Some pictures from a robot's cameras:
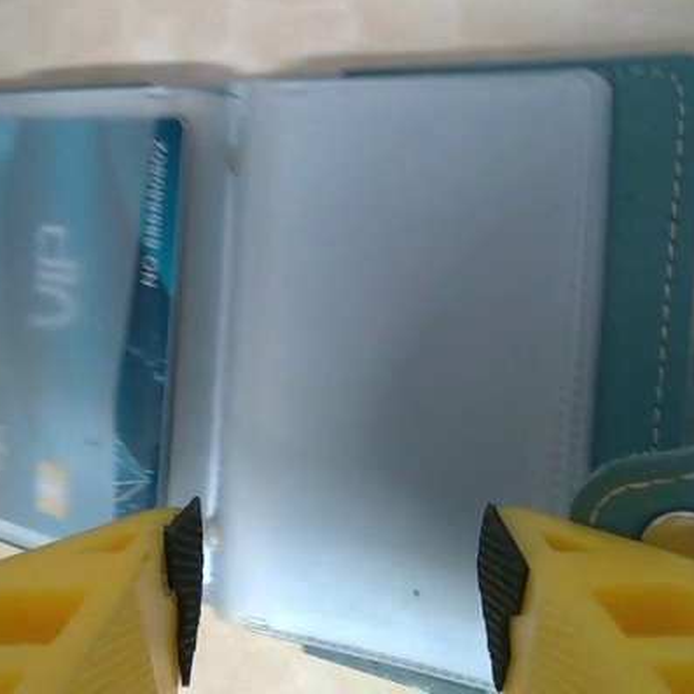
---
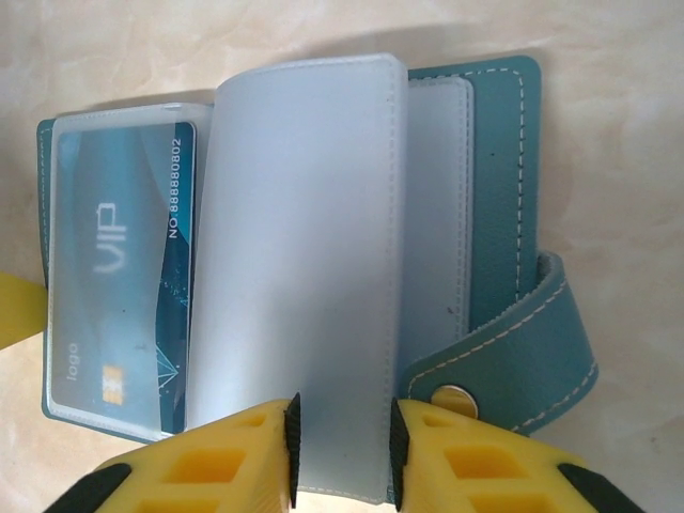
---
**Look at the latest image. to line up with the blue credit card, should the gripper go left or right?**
left

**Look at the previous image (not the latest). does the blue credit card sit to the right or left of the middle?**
left

